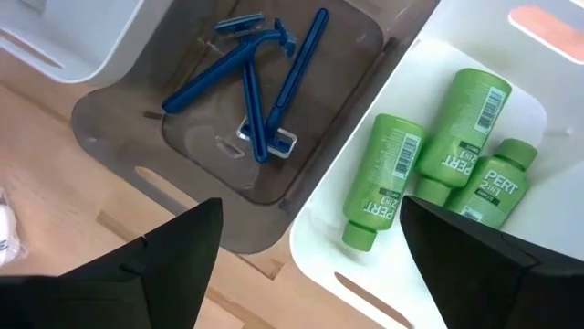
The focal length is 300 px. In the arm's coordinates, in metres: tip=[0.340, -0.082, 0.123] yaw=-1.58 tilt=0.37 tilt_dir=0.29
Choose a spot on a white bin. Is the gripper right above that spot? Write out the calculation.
White bin: at (471, 36)
Where the gripper would land: (322, 186)
Offset right in the image ~ 0.103 m
Offset up in the image ~ 0.108 m
Image right, in the arm's axes = (cos(yaw), sin(yaw)) = (cos(-1.58), sin(-1.58)) = (-0.009, -1.000)
Image up, in the arm's axes = (-sin(yaw), cos(yaw)) = (1.000, -0.009)
Move = offset right * image right + offset up * image up = 0.103 * (-0.009, -1.000) + 0.108 * (1.000, -0.009) = (0.107, -0.104) m
Target = tip + move = (0.340, -0.082) + (0.107, -0.104) = (0.447, -0.186) m
Distance to move = sqrt(0.107**2 + (-0.104)**2) = 0.149 m
Lined up (within 0.02 m)? 0.149 >= 0.02, so no
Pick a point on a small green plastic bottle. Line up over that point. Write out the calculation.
Small green plastic bottle: at (477, 95)
Where the gripper would land: (322, 186)
Offset right in the image ~ 0.104 m
Offset up in the image ~ 0.065 m
Image right, in the arm's axes = (cos(yaw), sin(yaw)) = (cos(-1.58), sin(-1.58)) = (-0.009, -1.000)
Image up, in the arm's axes = (-sin(yaw), cos(yaw)) = (1.000, -0.009)
Move = offset right * image right + offset up * image up = 0.104 * (-0.009, -1.000) + 0.065 * (1.000, -0.009) = (0.064, -0.105) m
Target = tip + move = (0.340, -0.082) + (0.064, -0.105) = (0.404, -0.187) m
Distance to move = sqrt(0.064**2 + (-0.105)**2) = 0.123 m
Lined up before moving (within 0.02 m)? 0.123 >= 0.02, so no
